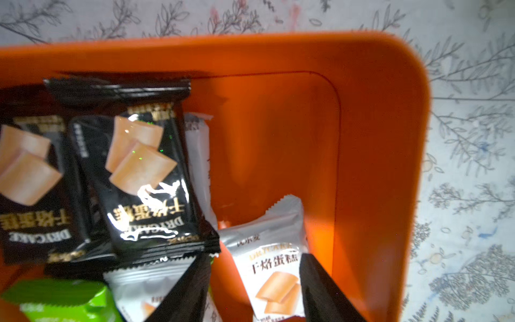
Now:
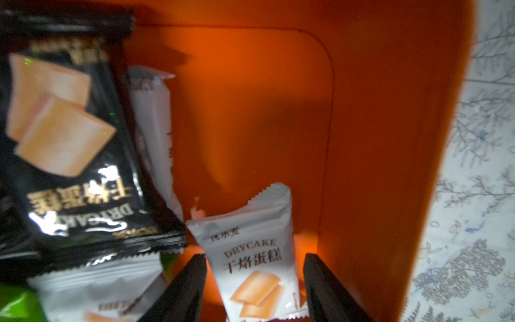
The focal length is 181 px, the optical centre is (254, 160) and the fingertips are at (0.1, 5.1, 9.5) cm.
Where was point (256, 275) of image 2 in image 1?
[276, 275]
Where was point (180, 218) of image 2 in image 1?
[215, 227]
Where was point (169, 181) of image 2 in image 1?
[208, 197]
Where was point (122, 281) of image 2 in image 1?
[168, 279]
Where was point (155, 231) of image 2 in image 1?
[198, 238]
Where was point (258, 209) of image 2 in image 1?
[274, 218]
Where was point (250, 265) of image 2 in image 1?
[270, 266]
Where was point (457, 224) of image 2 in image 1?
[469, 230]
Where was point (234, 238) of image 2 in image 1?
[256, 243]
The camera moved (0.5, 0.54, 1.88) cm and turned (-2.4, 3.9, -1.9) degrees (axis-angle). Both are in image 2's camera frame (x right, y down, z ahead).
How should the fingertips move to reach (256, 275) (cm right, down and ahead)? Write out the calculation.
In image 1: (276, 275)
Lens distortion: small
Corrected for the turn = (276, 275) rotated by (2.4, -3.9, 1.9) degrees = (260, 265)
Disparity in y = 265 − 275 = -10 px
Pixels from centre = 265 − 160 = 105 px
Depth = (focal length × move down − pixels from centre × move ahead) / disparity = (181 × 0.54 − 105 × 1.88) / (-10) = (97.74 − 197.4) / (-10) = -99.66 / (-10) = 10.0 cm
Right of the camera ≈ 0.1 cm
Down from the camera ≈ 5.9 cm
Offset = (right, down, depth) − fingertips = (0.1, 5.9, 10.0) − (0.1, 5.1, 9.5) = (0.0, 0.8, 0.5) cm
Would closing now pinch that exact spot? yes
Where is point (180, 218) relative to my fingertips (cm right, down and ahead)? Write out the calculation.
In image 1: (215, 227)
Lens distortion: small
Corrected for the turn = (215, 227) rotated by (2.4, -3.9, 1.9) degrees = (200, 218)
Disparity in x = 200 − 180 = 20 px
Pixels from centre = 200 − 254 = -54 px
Depth = (focal length × move right − pixels from centre × move ahead) / disparity = (181 × 0.5 − (-54) × 1.88) / 20 = (90.5 − (-101.52)) / 20 = 192.02 / 20 = 9.6 cm
Right of the camera ≈ -3.9 cm
Down from the camera ≈ 2.8 cm
Offset = (right, down, depth) − fingertips = (-3.9, 2.8, 9.6) − (0.1, 5.1, 9.5) = (-4.0, -2.3, 0.1) cm
Would closing now pinch that exact spot? no
